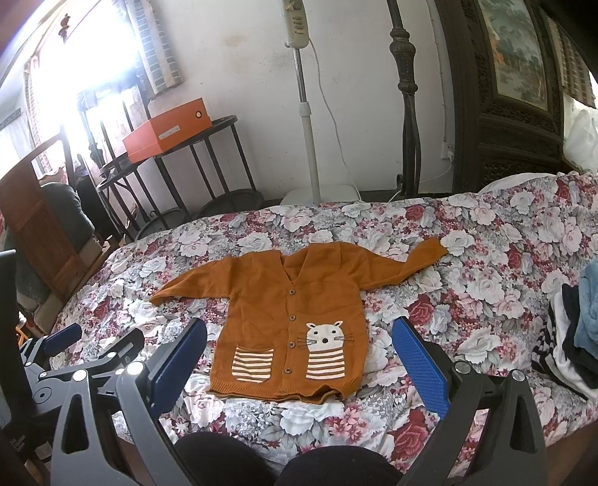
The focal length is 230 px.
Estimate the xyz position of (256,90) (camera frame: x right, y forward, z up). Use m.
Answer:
(-0.271, 1.159, 1.030)

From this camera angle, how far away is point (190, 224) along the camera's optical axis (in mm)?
745

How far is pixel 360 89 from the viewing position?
3.806 feet

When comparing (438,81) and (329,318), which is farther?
(438,81)

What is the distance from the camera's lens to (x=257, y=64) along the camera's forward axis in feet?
3.402

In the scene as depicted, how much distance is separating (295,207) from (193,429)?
26.67 inches

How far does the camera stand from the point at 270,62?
103.4 cm

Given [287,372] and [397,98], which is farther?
[397,98]

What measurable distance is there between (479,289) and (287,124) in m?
1.418

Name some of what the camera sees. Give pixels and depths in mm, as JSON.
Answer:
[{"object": "cardigan", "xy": [287, 332], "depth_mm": 461}, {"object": "flowered bedspread", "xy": [486, 261], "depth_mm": 436}]

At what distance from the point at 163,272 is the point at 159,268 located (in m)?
0.025

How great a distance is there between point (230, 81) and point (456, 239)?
147.3cm

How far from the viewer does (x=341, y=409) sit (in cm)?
30.4

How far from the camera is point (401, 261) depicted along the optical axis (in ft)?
1.735

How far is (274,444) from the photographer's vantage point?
26.8cm

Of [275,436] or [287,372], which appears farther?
[287,372]

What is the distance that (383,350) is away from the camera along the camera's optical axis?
0.380 metres

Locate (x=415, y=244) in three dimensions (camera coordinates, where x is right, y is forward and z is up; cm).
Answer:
(30.8, 54.4, 2.1)
